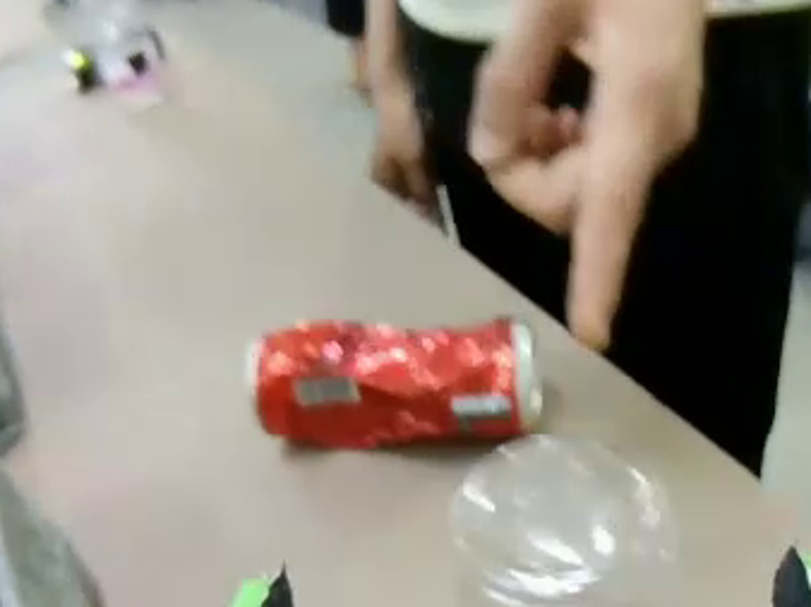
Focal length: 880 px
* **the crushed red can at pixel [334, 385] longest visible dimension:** 125 mm
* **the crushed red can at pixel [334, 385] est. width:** 51 mm
